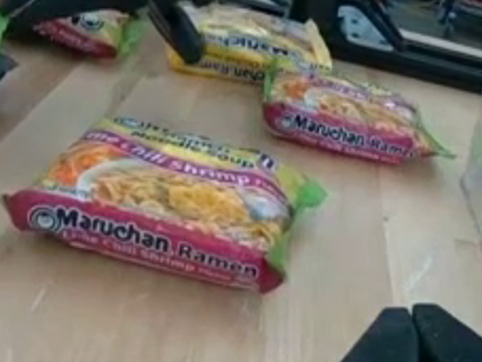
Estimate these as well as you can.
Query: the packet located at [178, 202] how wide
Answer in a sentence.
Result: I'd put it at 11.9cm.
Query: depth from camera for the packet located at [178, 202]
Answer in a sentence.
Result: It's about 32.5cm away.
